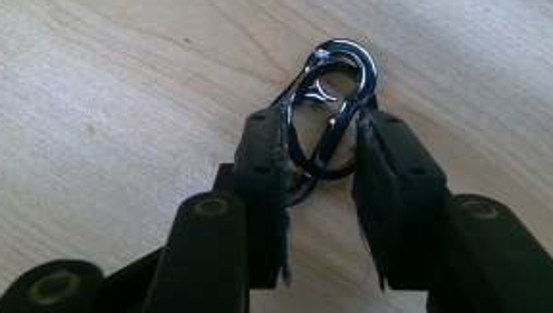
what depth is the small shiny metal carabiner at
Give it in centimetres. Roughly 9.7 cm
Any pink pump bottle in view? No
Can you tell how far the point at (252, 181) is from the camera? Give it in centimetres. Roughly 7.3 cm
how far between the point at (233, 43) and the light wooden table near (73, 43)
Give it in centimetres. Roughly 4.3 cm
